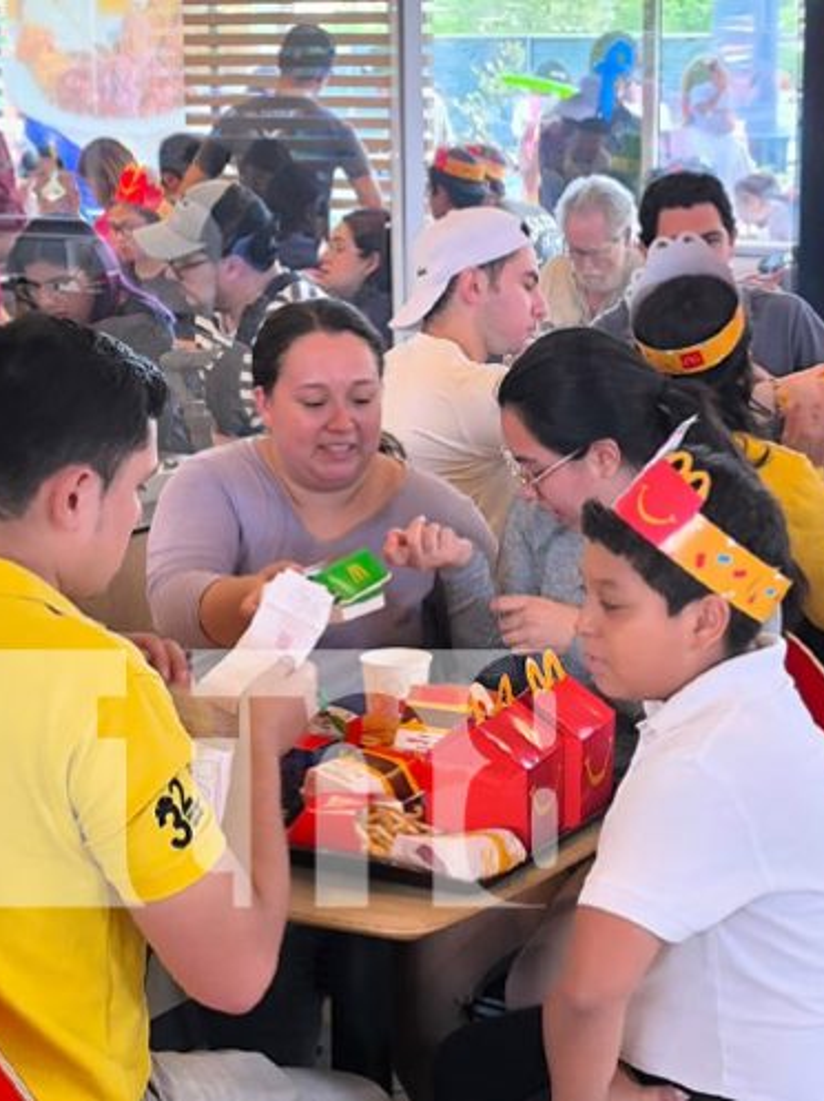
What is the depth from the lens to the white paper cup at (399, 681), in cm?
237.1
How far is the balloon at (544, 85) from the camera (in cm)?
573.8
